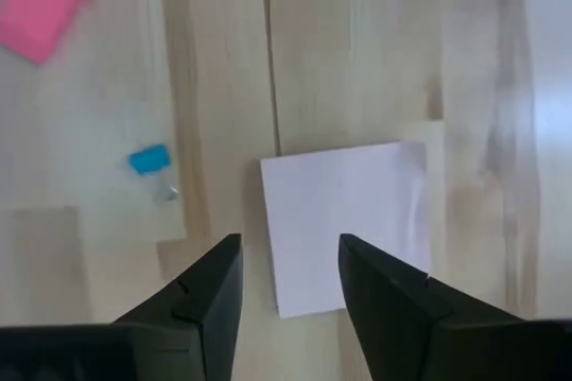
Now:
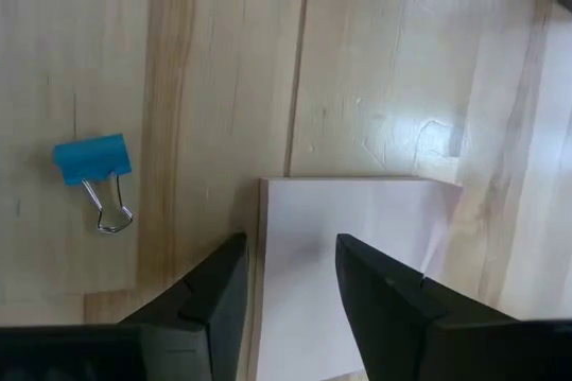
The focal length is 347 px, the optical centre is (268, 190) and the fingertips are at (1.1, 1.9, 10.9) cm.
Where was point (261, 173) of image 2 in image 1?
[259, 153]
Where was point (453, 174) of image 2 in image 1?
[440, 130]
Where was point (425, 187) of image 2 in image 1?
[395, 148]
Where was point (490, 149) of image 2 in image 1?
[480, 103]
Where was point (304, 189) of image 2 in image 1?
[291, 164]
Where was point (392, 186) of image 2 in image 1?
[364, 151]
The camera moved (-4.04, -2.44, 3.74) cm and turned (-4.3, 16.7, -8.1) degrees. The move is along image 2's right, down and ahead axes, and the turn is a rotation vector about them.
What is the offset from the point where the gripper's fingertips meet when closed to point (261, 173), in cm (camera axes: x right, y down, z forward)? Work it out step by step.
In image 1: (259, 153)
Lens distortion: small
Corrected for the turn = (259, 153) rotated by (4.3, -16.7, 8.1) degrees = (161, 115)
Shift in x = 161 − 261 = -100 px
Pixels from centre = 161 − 268 = -107 px
Depth = (focal length × move right − pixels from centre × move ahead) ÷ shift = (347 × (-4.04) − (-107) × 3.74) ÷ (-100) = (-1401.88 − (-400.18)) ÷ (-100) = -1001.7 ÷ (-100) = 10.0 cm
Right of the camera = (x − centre x) × depth ÷ focal length = (261 − 268) × 10.0 ÷ 347 = -0.2 cm
Down from the camera = (y − centre y) × depth ÷ focal length = (173 − 190) × 10.0 ÷ 347 = -0.5 cm
From the fingertips = (right, down, depth) − fingertips = (-0.2, -0.5, 10.0) − (1.1, 1.9, 10.9) = (-1.3, -2.4, -0.9) cm
Between the fingers? no
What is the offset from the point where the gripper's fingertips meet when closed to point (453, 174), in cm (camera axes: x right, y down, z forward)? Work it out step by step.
In image 1: (440, 130)
Lens distortion: small
Corrected for the turn = (440, 130) rotated by (4.3, -16.7, 8.1) degrees = (336, 126)
Shift in x = 336 − 453 = -117 px
Pixels from centre = 336 − 268 = 68 px
Depth = (focal length × move right − pixels from centre × move ahead) ÷ shift = (347 × (-4.04) − 68 × 3.74) ÷ (-117) = (-1401.88 − 254.32) ÷ (-117) = -1656.2 ÷ (-117) = 14.2 cm
Right of the camera = (x − centre x) × depth ÷ focal length = (453 − 268) × 14.2 ÷ 347 = 7.6 cm
Down from the camera = (y − centre y) × depth ÷ focal length = (174 − 190) × 14.2 ÷ 347 = -0.7 cm
From the fingertips = (right, down, depth) − fingertips = (7.6, -0.7, 14.2) − (1.1, 1.9, 10.9) = (6.5, -2.6, 3.3) cm
Between the fingers? no
